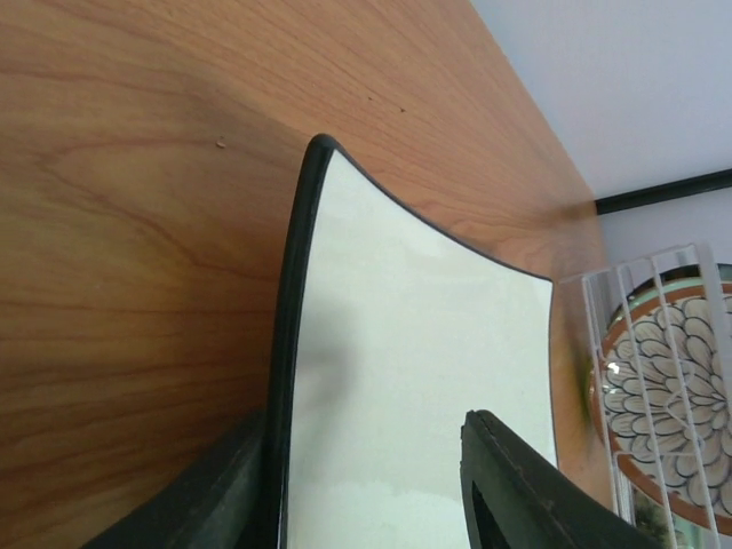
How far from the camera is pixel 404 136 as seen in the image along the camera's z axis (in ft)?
0.605

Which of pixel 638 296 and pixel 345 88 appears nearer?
pixel 345 88

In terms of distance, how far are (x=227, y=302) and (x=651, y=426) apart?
0.419 m

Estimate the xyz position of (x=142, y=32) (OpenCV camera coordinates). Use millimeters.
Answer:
(-44, -49, 89)

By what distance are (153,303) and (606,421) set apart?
42.7 cm

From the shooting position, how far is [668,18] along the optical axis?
1.311ft

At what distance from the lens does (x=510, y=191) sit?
0.322 metres

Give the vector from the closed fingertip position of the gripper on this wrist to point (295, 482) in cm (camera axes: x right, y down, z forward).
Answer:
(-1.6, 1.0, 0.2)

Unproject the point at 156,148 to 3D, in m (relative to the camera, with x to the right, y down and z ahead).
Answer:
(-0.040, -0.025, 0.087)

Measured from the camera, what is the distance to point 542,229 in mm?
397

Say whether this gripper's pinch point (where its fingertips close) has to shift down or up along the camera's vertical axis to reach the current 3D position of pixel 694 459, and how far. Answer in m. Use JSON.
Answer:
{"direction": "down", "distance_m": 0.125}

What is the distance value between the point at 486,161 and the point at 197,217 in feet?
0.749

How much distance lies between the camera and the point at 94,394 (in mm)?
71

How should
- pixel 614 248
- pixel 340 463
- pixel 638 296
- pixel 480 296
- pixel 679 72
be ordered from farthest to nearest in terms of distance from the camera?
pixel 614 248, pixel 679 72, pixel 638 296, pixel 480 296, pixel 340 463

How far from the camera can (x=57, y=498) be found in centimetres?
6.5

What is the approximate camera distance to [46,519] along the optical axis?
0.207 feet

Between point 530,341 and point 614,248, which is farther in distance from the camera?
point 614,248

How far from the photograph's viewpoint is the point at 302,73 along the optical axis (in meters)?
0.132

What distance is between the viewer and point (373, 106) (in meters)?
0.166

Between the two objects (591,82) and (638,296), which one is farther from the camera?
(591,82)

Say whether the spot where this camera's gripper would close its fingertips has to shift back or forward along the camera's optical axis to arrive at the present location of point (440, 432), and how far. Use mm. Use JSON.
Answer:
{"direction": "forward", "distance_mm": 53}

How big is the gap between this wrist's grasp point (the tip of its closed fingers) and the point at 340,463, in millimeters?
20

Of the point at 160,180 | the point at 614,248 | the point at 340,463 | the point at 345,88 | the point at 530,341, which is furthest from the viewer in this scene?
the point at 614,248

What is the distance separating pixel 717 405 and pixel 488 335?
1.066 feet

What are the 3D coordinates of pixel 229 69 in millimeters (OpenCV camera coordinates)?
(-32, -50, 107)

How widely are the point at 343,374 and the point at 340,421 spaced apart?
12 millimetres

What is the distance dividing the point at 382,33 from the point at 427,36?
0.058 m
